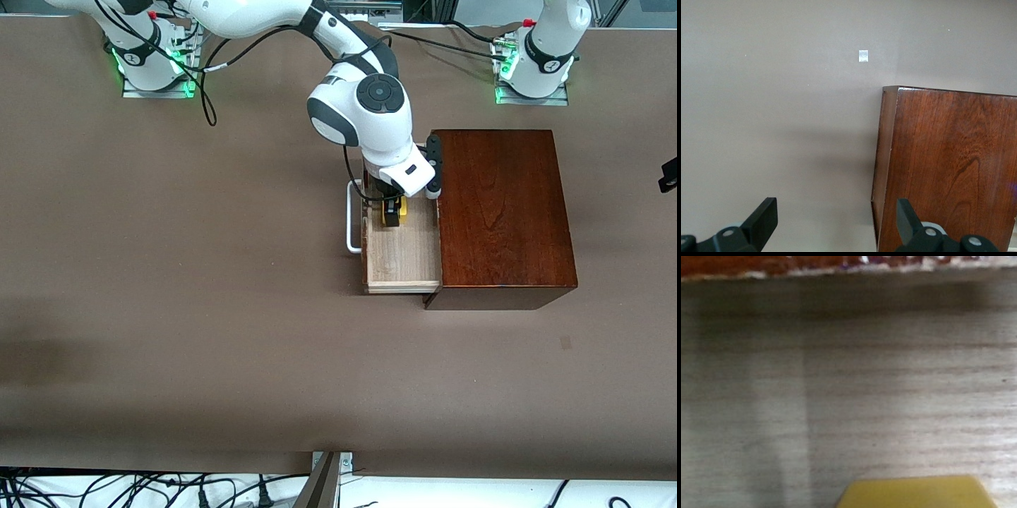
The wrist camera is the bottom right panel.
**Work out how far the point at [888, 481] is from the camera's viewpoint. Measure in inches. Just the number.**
6.5

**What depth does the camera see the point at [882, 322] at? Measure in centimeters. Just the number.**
16.9

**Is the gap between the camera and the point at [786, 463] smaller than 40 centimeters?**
Yes.

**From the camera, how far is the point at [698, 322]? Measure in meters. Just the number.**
0.177

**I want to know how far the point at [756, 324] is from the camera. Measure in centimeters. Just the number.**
17.5

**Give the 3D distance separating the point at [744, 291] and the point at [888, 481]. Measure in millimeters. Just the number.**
87

